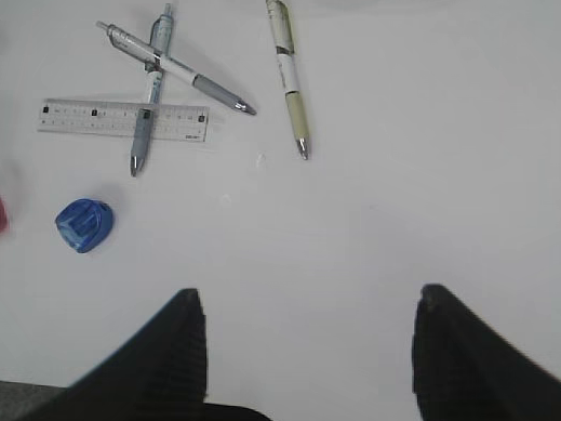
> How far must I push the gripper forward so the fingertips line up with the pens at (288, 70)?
Close to 32.7 centimeters.
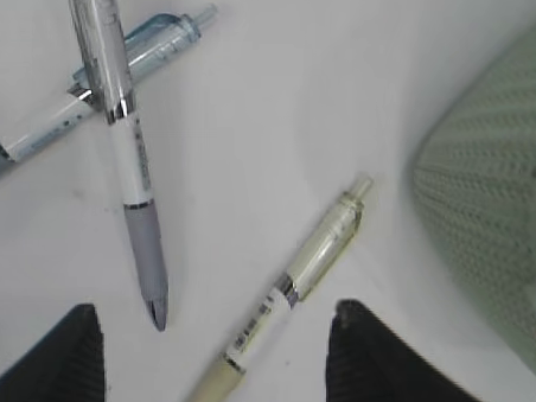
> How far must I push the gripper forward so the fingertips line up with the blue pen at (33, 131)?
Close to 10.6 centimeters.
